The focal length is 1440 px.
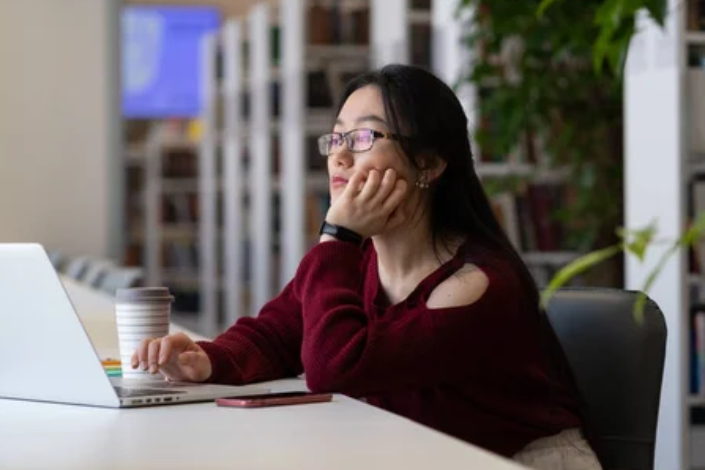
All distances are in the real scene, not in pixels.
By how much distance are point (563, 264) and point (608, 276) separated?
3.81 ft

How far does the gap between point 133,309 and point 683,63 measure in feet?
8.52

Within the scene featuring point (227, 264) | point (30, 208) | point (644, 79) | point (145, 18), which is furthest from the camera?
point (145, 18)

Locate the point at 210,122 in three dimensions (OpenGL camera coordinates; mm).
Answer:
(-1098, 873, -11084)

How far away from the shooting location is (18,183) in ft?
25.4

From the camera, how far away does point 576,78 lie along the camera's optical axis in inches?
211

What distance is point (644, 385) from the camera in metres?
2.15

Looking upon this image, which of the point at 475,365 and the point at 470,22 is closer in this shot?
the point at 475,365

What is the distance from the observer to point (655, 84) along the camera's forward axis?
4.27 m

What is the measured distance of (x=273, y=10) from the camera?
10054 mm

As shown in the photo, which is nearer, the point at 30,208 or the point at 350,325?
the point at 350,325

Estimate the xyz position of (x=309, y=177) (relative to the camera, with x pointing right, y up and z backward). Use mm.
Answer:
(-257, 347, -8643)

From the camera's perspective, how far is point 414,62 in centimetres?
693

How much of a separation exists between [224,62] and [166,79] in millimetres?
5289

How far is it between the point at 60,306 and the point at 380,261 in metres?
0.68

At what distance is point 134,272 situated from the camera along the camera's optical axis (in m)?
4.68

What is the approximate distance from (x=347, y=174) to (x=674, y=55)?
2.24 meters

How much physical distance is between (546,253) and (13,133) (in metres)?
3.08

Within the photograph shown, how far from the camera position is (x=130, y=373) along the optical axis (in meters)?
2.09

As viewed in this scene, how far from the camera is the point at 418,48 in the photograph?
697 cm

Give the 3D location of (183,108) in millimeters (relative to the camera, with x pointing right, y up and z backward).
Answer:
(-1861, 1400, -15784)

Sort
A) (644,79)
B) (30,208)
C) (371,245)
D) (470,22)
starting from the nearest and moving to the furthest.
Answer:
(371,245) → (644,79) → (470,22) → (30,208)
